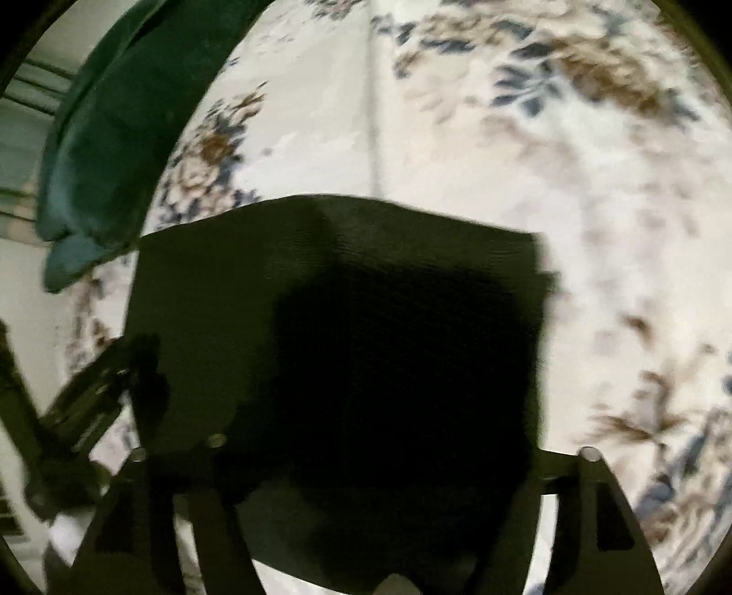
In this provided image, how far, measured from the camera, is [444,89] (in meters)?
0.163

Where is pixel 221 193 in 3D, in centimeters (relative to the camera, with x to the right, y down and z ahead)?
(-14.1, -11.8, 23.5)

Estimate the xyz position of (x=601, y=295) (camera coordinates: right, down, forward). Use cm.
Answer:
(14.0, -1.1, 12.2)

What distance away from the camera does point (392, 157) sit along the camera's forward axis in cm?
17.3

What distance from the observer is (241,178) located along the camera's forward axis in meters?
0.226

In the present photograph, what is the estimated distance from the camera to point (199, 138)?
26.6cm

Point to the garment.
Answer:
(343,343)

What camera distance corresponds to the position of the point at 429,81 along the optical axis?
0.550 feet

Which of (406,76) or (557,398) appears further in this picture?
(406,76)

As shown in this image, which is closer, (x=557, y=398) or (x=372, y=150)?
(x=557, y=398)

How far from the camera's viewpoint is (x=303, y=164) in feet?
0.659

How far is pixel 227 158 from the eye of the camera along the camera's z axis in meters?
0.238

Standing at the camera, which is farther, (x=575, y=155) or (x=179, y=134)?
(x=179, y=134)

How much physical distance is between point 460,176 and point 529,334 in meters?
0.106

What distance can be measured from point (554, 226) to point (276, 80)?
320mm

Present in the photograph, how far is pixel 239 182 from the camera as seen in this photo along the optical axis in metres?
0.227

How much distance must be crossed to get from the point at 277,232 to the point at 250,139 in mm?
125

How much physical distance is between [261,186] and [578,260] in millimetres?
245
